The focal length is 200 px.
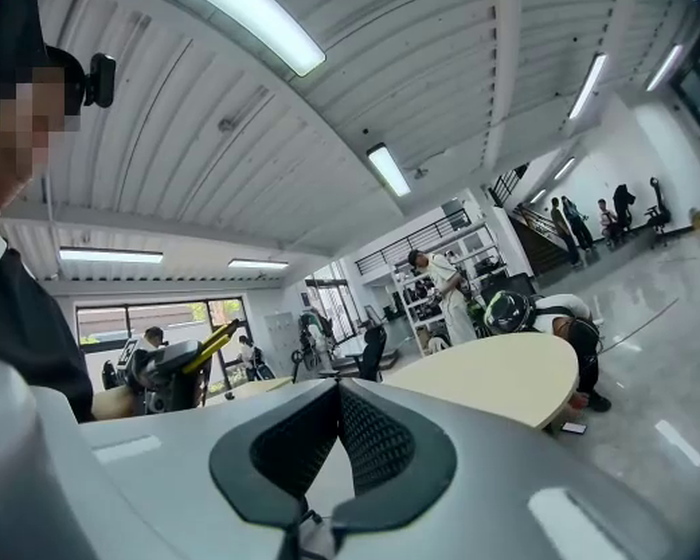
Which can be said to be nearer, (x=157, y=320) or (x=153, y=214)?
(x=153, y=214)

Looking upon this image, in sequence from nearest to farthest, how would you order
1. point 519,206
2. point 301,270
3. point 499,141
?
point 499,141 → point 301,270 → point 519,206

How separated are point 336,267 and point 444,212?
604.5 centimetres

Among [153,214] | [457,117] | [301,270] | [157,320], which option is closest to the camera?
[153,214]

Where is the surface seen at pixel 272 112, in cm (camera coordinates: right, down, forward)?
(-59.2, -132.6, 124.8)

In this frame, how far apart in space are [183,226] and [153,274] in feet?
5.119

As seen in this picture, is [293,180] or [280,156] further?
[293,180]

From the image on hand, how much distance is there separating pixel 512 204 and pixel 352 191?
6845mm

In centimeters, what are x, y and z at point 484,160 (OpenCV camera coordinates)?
(243.2, -212.5, 297.8)

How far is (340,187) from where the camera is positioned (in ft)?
8.642

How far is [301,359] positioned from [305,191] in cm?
218.8

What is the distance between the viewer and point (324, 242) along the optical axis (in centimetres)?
423.7

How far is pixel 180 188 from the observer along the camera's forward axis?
4.897ft

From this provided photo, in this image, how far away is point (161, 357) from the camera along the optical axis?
0.664 ft

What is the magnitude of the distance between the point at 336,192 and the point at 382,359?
3191 millimetres

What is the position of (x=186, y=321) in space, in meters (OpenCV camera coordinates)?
(-3.291, 0.850, 3.313)

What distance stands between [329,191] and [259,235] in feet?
4.317

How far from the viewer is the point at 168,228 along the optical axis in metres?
1.741

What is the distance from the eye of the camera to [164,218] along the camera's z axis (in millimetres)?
1697

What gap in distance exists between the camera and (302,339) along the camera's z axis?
494.9cm

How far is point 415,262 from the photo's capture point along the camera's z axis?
231.9cm

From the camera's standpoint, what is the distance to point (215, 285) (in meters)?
3.798

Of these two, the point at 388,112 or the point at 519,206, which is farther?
the point at 519,206
